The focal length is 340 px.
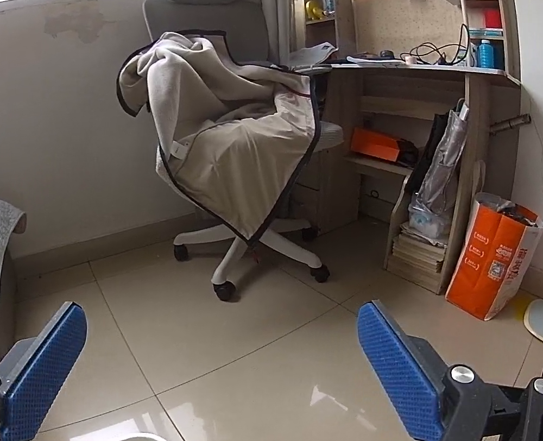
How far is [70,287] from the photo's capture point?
1001 mm

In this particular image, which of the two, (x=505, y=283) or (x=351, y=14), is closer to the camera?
(x=505, y=283)

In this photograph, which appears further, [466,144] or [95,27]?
[95,27]

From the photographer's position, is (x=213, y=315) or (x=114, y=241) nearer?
(x=213, y=315)

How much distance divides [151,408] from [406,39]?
156.4cm

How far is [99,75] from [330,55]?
3.093 ft

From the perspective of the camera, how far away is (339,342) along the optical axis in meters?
0.836

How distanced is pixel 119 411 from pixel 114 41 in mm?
1190

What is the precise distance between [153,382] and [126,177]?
81.5 centimetres

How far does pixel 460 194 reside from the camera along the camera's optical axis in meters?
0.870

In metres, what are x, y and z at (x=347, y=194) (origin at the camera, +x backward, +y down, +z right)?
(-1.480, -0.114, 0.344)

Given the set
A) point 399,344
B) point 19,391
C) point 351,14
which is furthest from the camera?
point 351,14

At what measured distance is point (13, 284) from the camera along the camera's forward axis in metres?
0.887

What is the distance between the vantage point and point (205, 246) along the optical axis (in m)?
1.324

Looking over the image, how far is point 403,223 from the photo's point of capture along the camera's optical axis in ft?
3.604

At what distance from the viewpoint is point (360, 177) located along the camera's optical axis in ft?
4.954

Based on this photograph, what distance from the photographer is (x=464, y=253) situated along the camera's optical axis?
890 millimetres

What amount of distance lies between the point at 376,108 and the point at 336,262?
66.6 centimetres

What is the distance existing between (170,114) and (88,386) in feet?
2.268

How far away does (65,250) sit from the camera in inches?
43.76

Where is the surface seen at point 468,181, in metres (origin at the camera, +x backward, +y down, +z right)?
(-0.869, -0.109, 0.589)

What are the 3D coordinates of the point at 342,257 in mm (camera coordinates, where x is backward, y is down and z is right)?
(-1257, 141, 274)

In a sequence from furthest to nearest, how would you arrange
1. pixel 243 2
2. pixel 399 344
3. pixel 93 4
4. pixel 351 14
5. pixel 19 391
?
pixel 351 14, pixel 243 2, pixel 93 4, pixel 399 344, pixel 19 391
